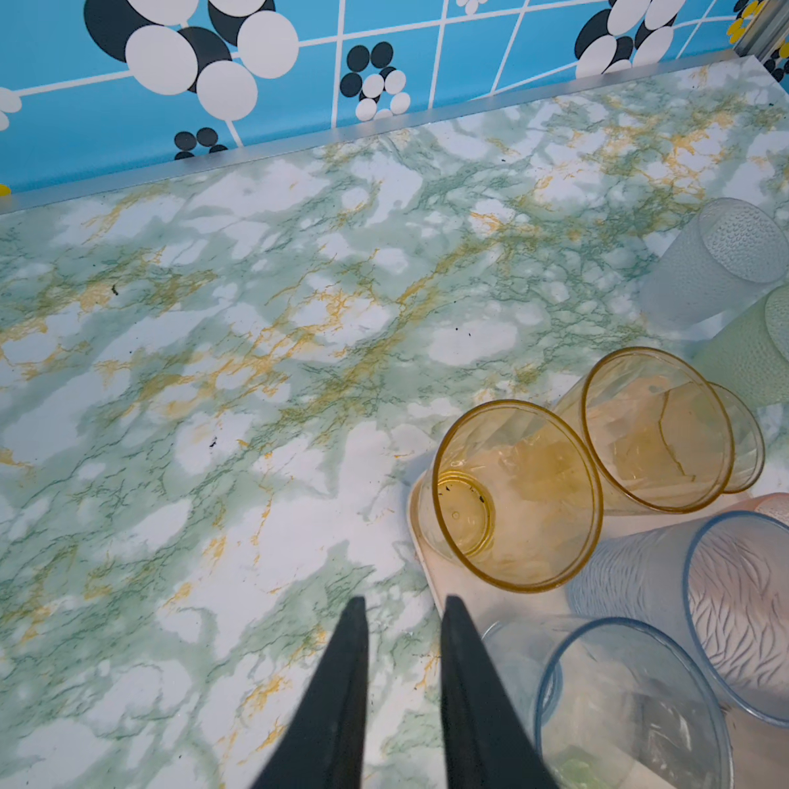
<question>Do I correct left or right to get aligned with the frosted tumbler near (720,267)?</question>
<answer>I'd say right.</answer>
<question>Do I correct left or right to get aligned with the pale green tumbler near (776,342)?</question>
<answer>I'd say right.</answer>
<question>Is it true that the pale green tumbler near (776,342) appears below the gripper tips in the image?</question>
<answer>No.</answer>
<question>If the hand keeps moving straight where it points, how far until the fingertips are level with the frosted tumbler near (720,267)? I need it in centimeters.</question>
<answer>26.7 cm in the pointing direction.</answer>
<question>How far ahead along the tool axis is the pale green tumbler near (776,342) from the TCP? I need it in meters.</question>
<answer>About 0.221 m, forward only.</answer>
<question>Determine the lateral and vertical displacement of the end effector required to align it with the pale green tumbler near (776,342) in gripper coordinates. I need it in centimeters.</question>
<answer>It's 26.6 cm right and 4.0 cm down.</answer>
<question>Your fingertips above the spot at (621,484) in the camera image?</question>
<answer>No.</answer>
